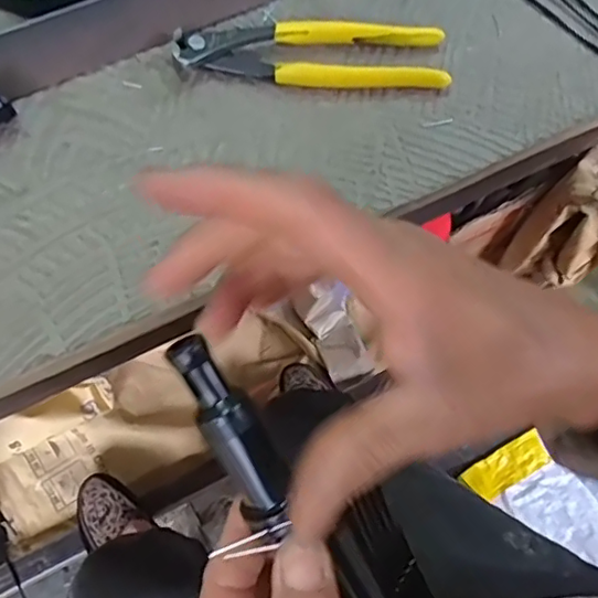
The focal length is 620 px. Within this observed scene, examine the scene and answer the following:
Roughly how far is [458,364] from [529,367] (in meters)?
0.02

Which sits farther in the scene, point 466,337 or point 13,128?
point 13,128

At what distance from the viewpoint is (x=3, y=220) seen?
1.078 ft

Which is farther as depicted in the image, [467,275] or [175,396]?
[175,396]

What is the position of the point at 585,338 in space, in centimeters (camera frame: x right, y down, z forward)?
(8.7, 1.2, 18.9)

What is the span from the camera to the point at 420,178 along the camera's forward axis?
0.35m

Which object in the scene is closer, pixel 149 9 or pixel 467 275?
pixel 467 275

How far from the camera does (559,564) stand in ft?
1.43

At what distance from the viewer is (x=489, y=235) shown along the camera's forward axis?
1094 millimetres

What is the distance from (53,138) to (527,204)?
0.88 meters

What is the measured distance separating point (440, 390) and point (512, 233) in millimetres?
1037

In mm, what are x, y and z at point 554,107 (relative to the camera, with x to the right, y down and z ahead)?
(157, -118, 381)

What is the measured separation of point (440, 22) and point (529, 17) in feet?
0.20

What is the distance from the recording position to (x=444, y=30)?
16.00 inches

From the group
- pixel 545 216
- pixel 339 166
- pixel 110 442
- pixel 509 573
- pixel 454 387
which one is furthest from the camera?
pixel 545 216

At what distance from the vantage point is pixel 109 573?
1.488 feet

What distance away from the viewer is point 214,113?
1.203 ft

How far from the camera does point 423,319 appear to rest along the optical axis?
17.3 centimetres

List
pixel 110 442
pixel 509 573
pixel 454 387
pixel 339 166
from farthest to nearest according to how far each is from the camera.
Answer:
pixel 110 442 > pixel 509 573 > pixel 339 166 > pixel 454 387

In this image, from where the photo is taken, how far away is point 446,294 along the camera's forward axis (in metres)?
0.17

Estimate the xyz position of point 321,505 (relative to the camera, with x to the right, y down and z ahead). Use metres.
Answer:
(0.006, 0.053, 0.158)

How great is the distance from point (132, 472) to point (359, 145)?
750 millimetres

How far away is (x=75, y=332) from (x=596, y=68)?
0.36 meters
